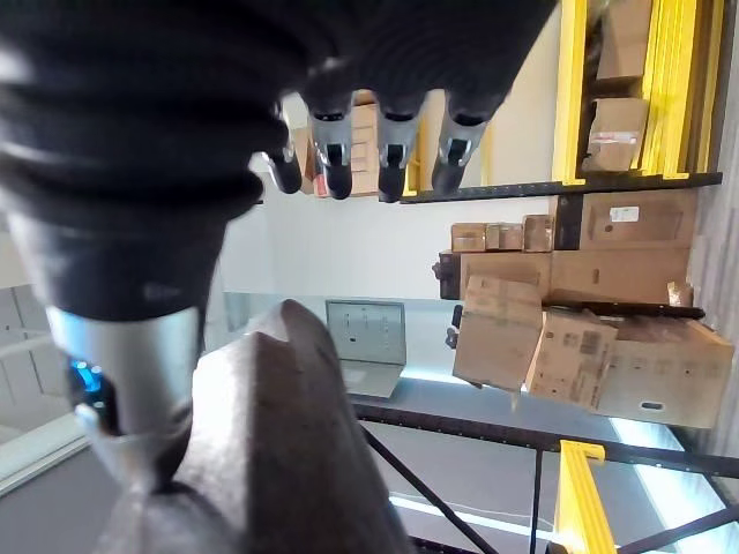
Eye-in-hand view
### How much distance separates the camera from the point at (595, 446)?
0.818 meters

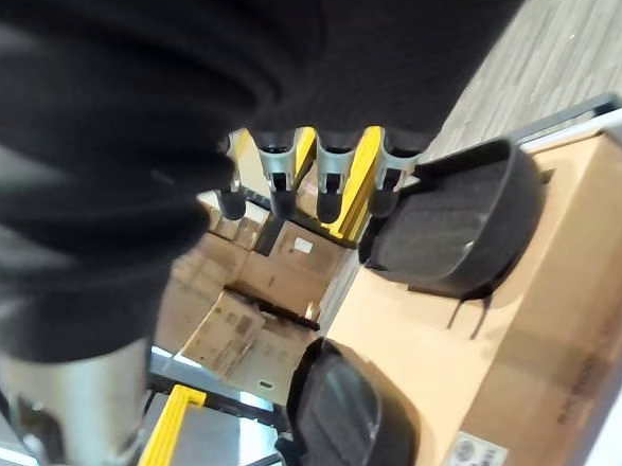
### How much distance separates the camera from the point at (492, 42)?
0.078 meters

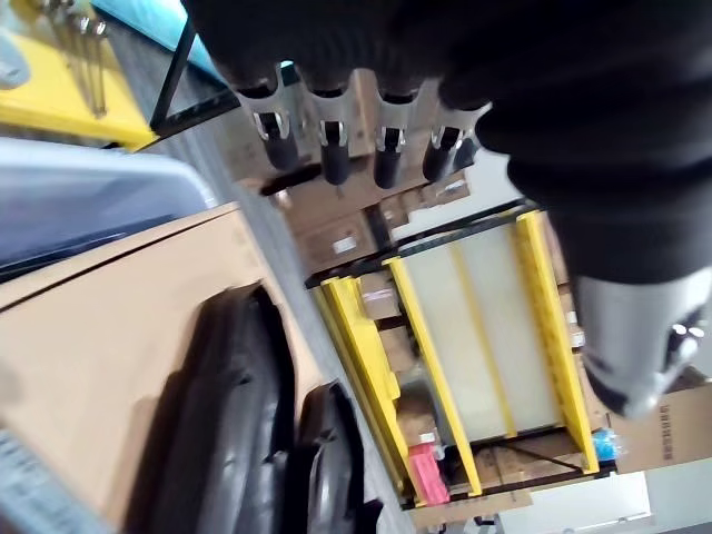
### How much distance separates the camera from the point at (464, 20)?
0.076 meters

